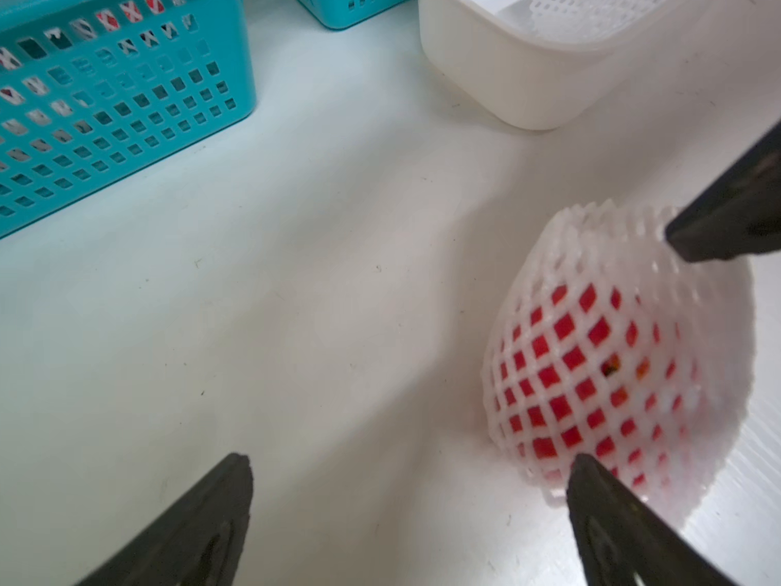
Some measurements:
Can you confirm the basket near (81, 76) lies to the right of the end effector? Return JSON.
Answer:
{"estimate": false}
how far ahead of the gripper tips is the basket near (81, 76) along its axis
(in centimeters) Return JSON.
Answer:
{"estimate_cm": 12.4}
